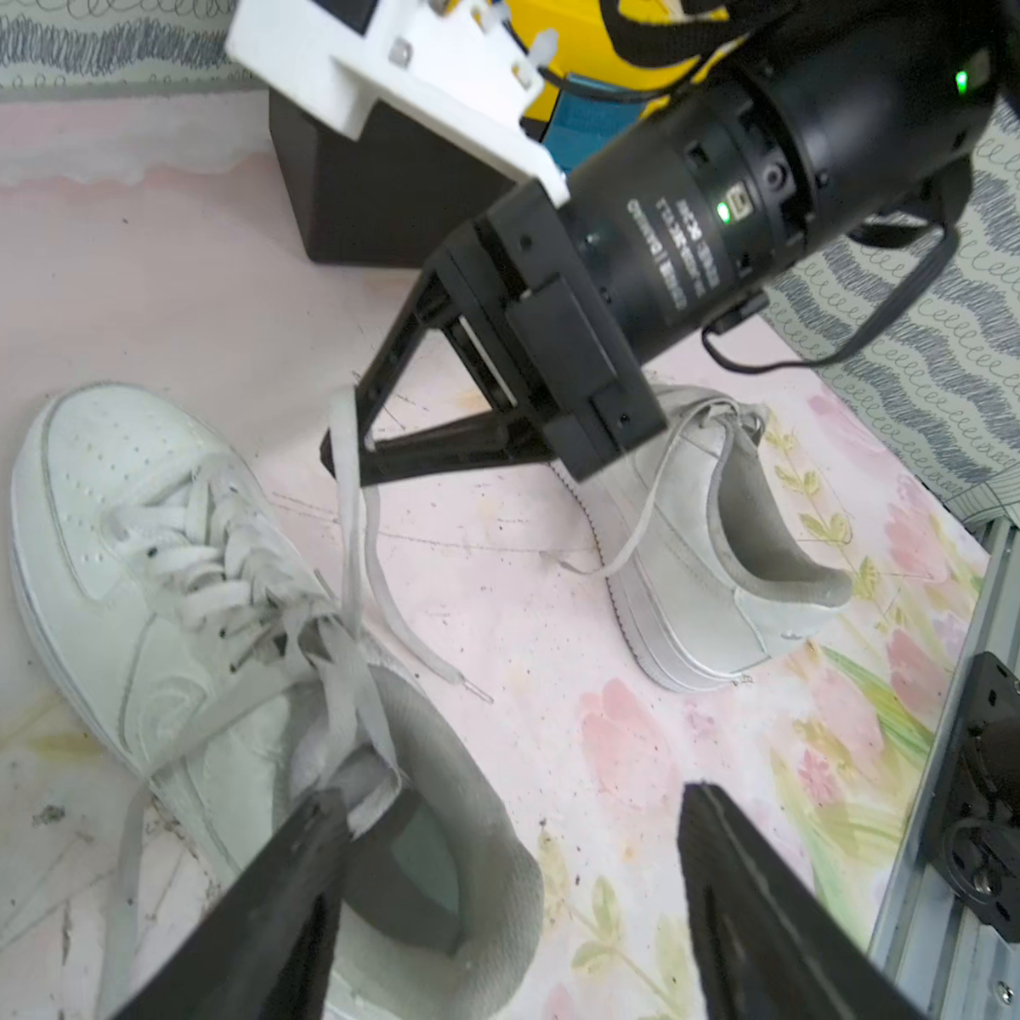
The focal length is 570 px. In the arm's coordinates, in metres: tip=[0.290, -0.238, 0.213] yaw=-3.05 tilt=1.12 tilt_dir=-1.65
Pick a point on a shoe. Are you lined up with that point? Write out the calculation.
Shoe: at (215, 667)
Where the gripper would land if lowered vertically: (359, 888)
Offset right in the image ≈ -0.066 m
Offset up in the image ≈ 0.051 m
Image right, in the arm's axes = (cos(yaw), sin(yaw)) = (cos(-3.05), sin(-3.05)) = (-0.996, -0.091)
Image up, in the arm's axes = (-sin(yaw), cos(yaw)) = (0.091, -0.996)
Move = offset right * image right + offset up * image up = -0.066 * (-0.996, -0.091) + 0.051 * (0.091, -0.996) = (0.070, -0.045) m
New position = tip + move = (0.290, -0.238) + (0.070, -0.045) = (0.360, -0.283) m
Distance to move = sqrt(0.070^2 + (-0.045)^2) = 0.083 m
Lined up (within 0.02 m)? 0.083 >= 0.02, so no
